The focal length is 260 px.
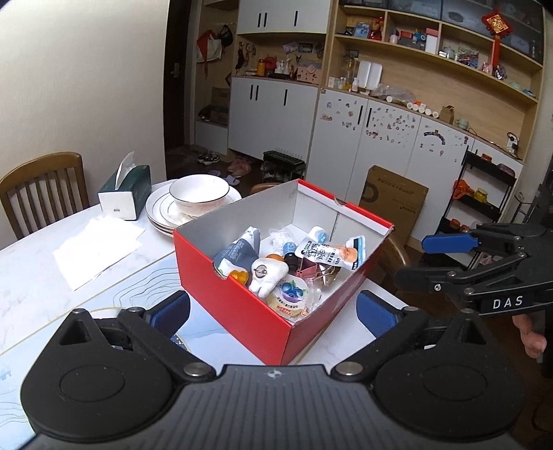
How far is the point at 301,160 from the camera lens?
7.130 feet

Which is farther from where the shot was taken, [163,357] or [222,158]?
[222,158]

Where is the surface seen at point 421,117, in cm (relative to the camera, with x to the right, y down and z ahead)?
(100.9, -77.4, 143.6)

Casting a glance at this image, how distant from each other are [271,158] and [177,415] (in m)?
2.284

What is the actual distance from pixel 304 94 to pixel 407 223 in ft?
4.260

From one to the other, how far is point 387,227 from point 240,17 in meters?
2.600

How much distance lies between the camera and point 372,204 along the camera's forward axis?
176.8 cm

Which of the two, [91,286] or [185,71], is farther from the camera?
[185,71]

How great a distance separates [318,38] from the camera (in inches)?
71.05

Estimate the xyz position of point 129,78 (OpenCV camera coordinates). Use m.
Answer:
(-0.688, -0.727, 0.939)

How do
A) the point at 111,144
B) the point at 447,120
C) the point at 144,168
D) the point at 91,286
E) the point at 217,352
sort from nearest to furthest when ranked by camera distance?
1. the point at 217,352
2. the point at 91,286
3. the point at 144,168
4. the point at 111,144
5. the point at 447,120

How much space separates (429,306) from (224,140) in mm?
2532

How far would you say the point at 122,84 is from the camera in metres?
0.929

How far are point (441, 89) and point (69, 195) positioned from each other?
2435 mm

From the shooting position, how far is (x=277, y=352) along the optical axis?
10.45 inches

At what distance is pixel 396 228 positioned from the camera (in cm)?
173.1

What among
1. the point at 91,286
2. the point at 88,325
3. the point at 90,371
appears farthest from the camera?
the point at 91,286

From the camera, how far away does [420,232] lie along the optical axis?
1.735 meters

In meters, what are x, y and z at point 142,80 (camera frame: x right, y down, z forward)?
(-0.645, -0.741, 0.999)

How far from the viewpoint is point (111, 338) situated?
0.245 ft

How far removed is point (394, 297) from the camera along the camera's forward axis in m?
0.418

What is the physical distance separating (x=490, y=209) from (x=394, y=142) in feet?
2.746

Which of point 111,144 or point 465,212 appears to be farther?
point 465,212
